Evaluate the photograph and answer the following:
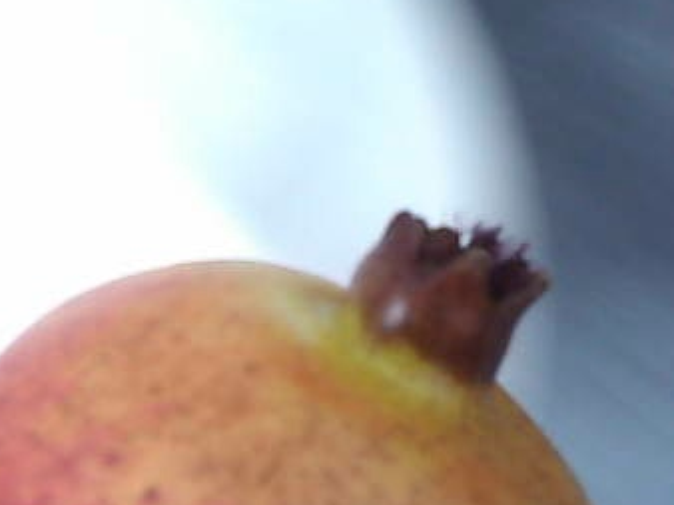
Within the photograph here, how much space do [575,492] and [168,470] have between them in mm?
38

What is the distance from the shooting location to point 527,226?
16.2 cm

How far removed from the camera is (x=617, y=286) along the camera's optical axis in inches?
6.39

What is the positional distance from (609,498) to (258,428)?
0.124 m

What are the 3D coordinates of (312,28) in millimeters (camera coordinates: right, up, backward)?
(-4, 37, -154)

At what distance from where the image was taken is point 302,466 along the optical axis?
0.068 meters

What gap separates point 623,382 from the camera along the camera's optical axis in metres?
0.167

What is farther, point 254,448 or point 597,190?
point 597,190

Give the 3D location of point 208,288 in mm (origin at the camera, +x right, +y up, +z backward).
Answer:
(-12, -3, -82)

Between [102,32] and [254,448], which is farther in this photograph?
[102,32]

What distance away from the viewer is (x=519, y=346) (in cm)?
16.9

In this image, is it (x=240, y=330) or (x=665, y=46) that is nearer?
(x=240, y=330)

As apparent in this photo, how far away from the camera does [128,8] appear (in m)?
0.162

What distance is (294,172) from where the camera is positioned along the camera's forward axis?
165 mm

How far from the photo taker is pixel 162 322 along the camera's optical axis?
0.077 metres

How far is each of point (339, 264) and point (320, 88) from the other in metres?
0.032

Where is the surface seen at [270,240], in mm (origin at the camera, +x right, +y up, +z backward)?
(-13, 2, -170)

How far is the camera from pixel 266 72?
0.525ft

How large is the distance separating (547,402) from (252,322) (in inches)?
4.22

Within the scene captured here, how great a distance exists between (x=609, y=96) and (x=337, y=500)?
105mm

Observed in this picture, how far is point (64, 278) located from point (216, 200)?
3.9 cm
